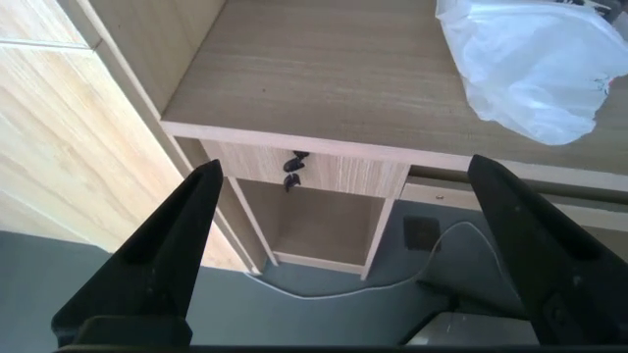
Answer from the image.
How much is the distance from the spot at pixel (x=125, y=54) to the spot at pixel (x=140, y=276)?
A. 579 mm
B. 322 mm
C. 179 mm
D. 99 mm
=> B
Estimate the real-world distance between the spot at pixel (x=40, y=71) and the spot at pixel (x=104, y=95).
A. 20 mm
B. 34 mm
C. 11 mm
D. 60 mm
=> D
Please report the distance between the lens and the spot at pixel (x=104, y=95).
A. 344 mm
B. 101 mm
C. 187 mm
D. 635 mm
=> A
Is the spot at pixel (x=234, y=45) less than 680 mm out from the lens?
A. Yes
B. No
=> A
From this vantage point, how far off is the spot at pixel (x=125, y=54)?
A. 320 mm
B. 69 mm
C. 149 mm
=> A
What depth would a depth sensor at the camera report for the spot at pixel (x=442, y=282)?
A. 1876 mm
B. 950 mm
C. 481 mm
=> B
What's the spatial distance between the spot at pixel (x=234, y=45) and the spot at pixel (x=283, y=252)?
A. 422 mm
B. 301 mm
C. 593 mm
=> C
